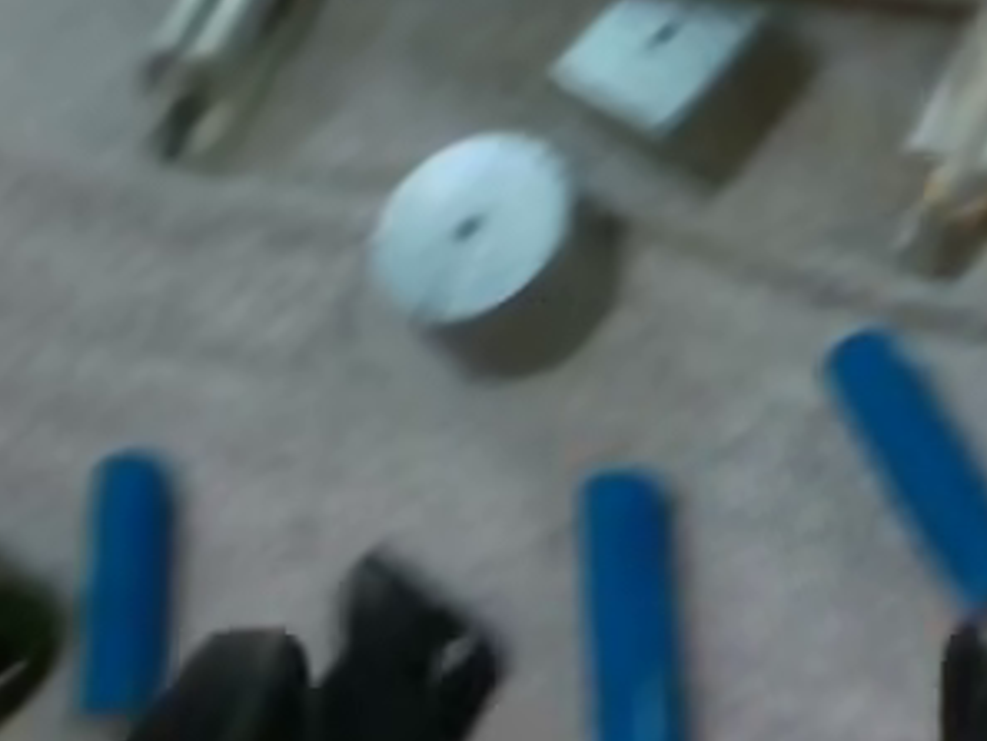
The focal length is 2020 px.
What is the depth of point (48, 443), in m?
0.519
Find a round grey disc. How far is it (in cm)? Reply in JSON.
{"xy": [493, 254], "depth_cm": 45.0}
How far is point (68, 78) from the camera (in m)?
0.595
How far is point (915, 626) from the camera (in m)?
0.391
